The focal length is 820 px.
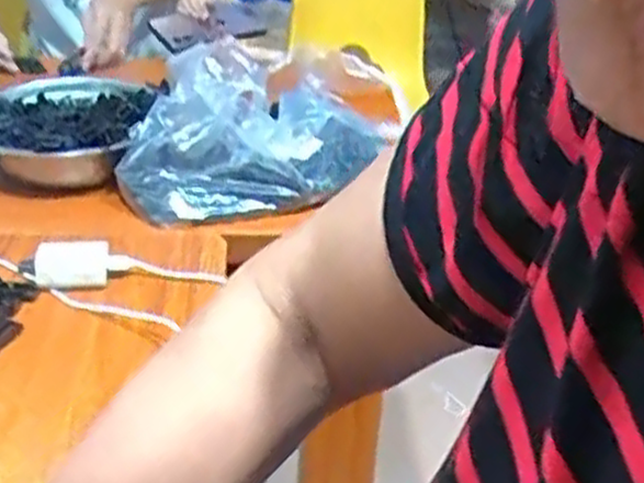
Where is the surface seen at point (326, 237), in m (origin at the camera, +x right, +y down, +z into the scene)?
(0.002, -0.002, 0.343)

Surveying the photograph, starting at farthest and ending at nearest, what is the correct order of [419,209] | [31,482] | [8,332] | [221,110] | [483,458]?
[221,110], [8,332], [31,482], [419,209], [483,458]

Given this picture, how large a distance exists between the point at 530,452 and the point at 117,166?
60.7 centimetres

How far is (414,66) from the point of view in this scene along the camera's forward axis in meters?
2.288

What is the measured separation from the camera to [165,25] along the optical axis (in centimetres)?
122.6

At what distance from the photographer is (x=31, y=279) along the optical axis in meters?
0.623

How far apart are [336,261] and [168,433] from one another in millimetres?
97

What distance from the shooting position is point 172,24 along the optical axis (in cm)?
124.9

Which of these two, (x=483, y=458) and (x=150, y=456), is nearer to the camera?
(x=483, y=458)

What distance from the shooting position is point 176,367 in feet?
1.139

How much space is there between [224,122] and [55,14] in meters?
0.808

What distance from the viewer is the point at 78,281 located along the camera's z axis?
63.5cm

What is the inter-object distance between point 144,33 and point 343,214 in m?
1.111

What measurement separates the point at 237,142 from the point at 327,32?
140.1 centimetres

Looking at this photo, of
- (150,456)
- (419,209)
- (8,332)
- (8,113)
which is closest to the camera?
(419,209)

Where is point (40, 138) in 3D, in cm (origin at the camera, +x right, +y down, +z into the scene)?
(-25.9, -9.4, 74.3)

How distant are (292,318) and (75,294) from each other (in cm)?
32.8

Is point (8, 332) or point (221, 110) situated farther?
point (221, 110)

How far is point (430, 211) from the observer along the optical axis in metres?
0.289

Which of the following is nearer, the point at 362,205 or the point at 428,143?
the point at 428,143

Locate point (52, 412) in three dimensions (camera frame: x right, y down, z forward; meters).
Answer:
(-0.174, 0.110, 0.523)

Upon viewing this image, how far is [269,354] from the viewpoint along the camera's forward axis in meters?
0.347

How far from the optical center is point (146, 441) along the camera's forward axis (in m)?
0.325
